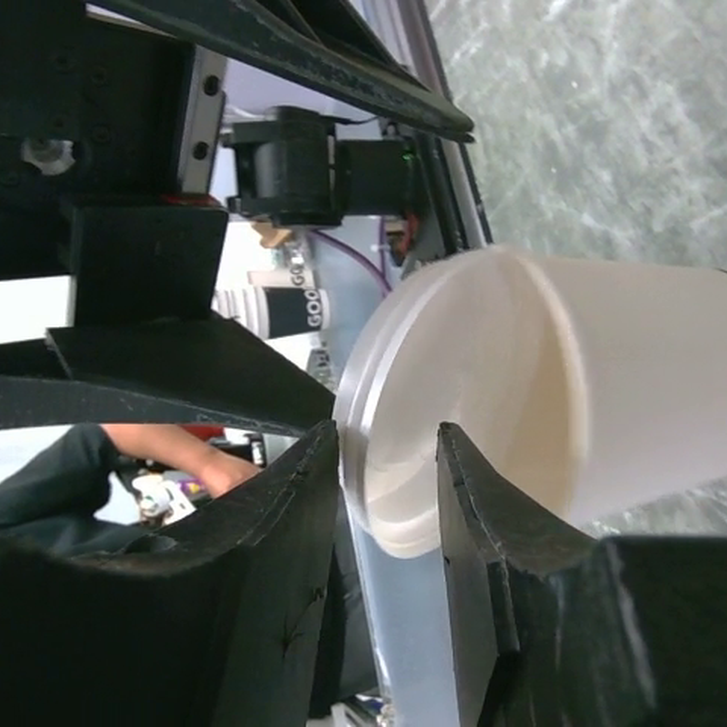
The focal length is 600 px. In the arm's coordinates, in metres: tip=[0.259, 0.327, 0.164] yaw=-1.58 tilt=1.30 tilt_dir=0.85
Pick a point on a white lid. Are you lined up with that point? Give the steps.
White lid: at (453, 349)
Where the gripper would land, going straight down: (399, 432)
Gap right in the picture ≈ 0.006 m
Gap up in the picture ≈ 0.022 m
Picture right, in the arm's axes = (cos(yaw), sin(yaw)) = (cos(-1.58), sin(-1.58)) = (-0.009, -1.000)
Picture up, in the arm's axes = (-sin(yaw), cos(yaw)) = (1.000, -0.009)
Move = gap right · picture right + gap up · picture up = 0.006 · (-0.009, -1.000) + 0.022 · (1.000, -0.009) = (0.022, -0.006) m
Goal = tip + move = (0.259, 0.327) + (0.022, -0.006) = (0.281, 0.321) m
Distance to move = √(0.022² + (-0.006)²) = 0.023 m
Lined up (within 0.02 m)? 0.023 ≥ 0.02, so no
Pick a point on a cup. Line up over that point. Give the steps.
Cup: at (615, 385)
Where the gripper would land, going straight down: (399, 432)
Gap right in the picture ≈ 0.032 m
Gap up in the picture ≈ 0.016 m
Picture right, in the arm's axes = (cos(yaw), sin(yaw)) = (cos(-1.58), sin(-1.58)) = (-0.009, -1.000)
Picture up, in the arm's axes = (-sin(yaw), cos(yaw)) = (1.000, -0.009)
Move = gap right · picture right + gap up · picture up = 0.032 · (-0.009, -1.000) + 0.016 · (1.000, -0.009) = (0.016, -0.032) m
Goal = tip + move = (0.259, 0.327) + (0.016, -0.032) = (0.275, 0.295) m
Distance to move = √(0.016² + (-0.032)²) = 0.036 m
Already lined up (within 0.02 m)? 0.036 ≥ 0.02, so no
